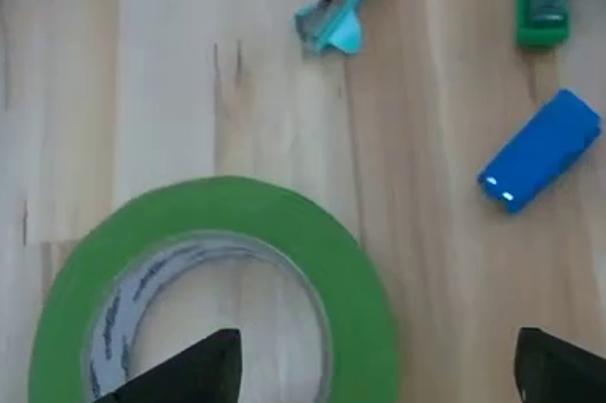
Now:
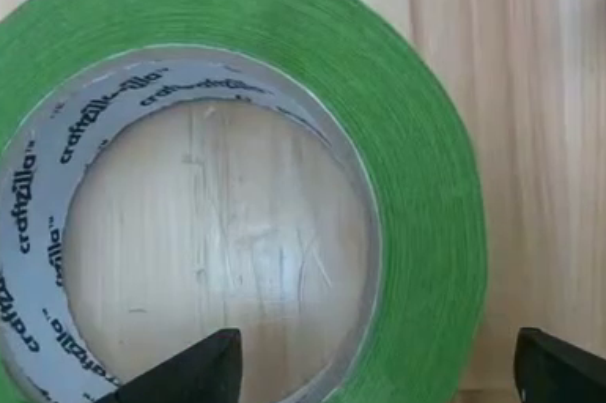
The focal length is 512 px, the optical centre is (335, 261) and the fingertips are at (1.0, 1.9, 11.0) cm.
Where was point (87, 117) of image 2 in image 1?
[151, 271]
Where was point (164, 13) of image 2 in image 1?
[201, 212]
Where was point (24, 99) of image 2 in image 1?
[116, 263]
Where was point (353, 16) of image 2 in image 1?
[311, 213]
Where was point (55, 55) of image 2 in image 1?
[137, 237]
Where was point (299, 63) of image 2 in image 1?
[280, 240]
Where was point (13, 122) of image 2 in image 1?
[109, 277]
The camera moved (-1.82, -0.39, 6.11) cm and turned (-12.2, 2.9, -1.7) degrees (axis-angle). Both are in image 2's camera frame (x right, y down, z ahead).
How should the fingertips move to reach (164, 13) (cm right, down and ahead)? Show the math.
In image 1: (201, 212)
Lens distortion: small
Corrected for the turn = (201, 212) rotated by (12.2, -2.9, 1.7) degrees = (169, 92)
Shift in y = 92 - 13 = 79 px
Pixels from centre = 92 - 261 = -169 px
Depth = (focal length * move down - pixels from centre * move ahead) / shift = (512 * (-0.39) - (-169) * 6.11) / 79 = (-199.68 - (-1032.59)) / 79 = 832.91 / 79 = 10.5 cm
Right of the camera = (x - centre x) * depth / focal length = (164 - 335) * 10.5 / 512 = -3.5 cm
Down from the camera = (y - centre y) * depth / focal length = (13 - 261) * 10.5 / 512 = -5.1 cm
From the fingertips = (right, down, depth) - fingertips = (-3.5, -5.1, 10.5) - (1.0, 1.9, 11.0) = (-4.5, -7.0, -0.5) cm
Between the fingers? no
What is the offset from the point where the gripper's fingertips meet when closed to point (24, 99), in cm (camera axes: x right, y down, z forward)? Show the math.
In image 1: (116, 263)
Lens distortion: small
Corrected for the turn = (116, 263) rotated by (12.2, -2.9, 1.7) degrees = (81, 144)
Shift in x = 81 - 24 = 57 px
Pixels from centre = 81 - 335 = -254 px
Depth = (focal length * move right - pixels from centre * move ahead) / shift = (512 * (-1.82) - (-254) * 6.11) / 57 = (-931.84 - (-1551.94)) / 57 = 620.1 / 57 = 10.9 cm
Right of the camera = (x - centre x) * depth / focal length = (24 - 335) * 10.9 / 512 = -6.6 cm
Down from the camera = (y - centre y) * depth / focal length = (99 - 261) * 10.9 / 512 = -3.4 cm
From the fingertips = (right, down, depth) - fingertips = (-6.6, -3.4, 10.9) - (1.0, 1.9, 11.0) = (-7.6, -5.3, -0.1) cm
Between the fingers? no
